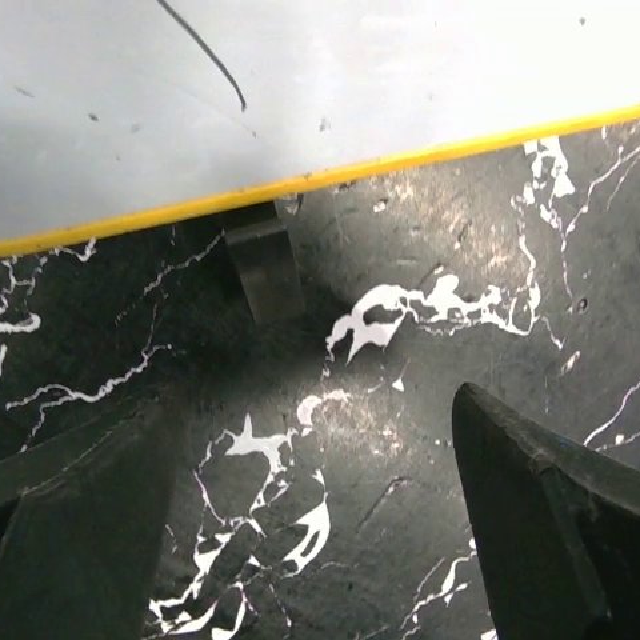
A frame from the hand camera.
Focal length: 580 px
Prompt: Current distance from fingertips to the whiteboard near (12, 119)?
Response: 9.1 centimetres.

